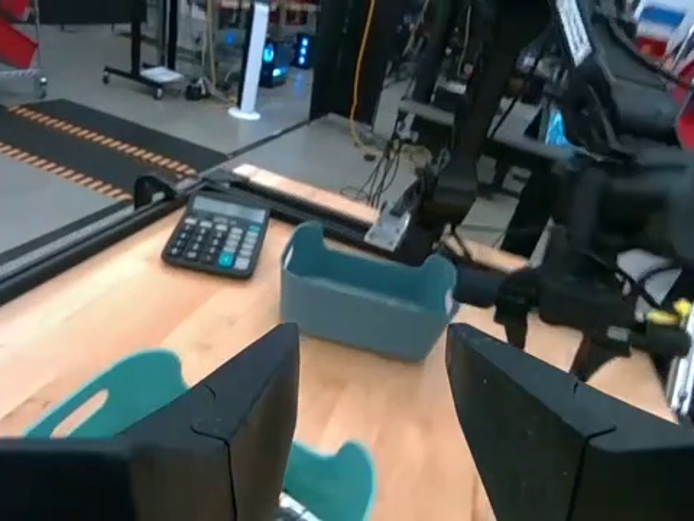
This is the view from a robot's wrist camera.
Straight-line distance, the table seen at (360, 388) to the surface at (42, 201)? Measure in centimeters.
Answer:
229
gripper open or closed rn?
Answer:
The gripper is open, with a wide gap between its two black fingers.
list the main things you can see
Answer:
A calculator, a blue-grey bin, a teal bin with a cutout handle, and a black robot arm on the right.
How far does the surface at (123, 164) sit from the surface at (70, 57)? Measure in centimeters.
Answer:
260
Please compare the surface at (285, 84) and the surface at (508, 132) and say which is nearer to the camera.
Answer:
surface at (508, 132)
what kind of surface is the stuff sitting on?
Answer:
It's all on a light wooden tabletop.
Work out how far the table seen at (360, 388) is from the camera's viewpoint. Measure in centimeters.
Answer:
48
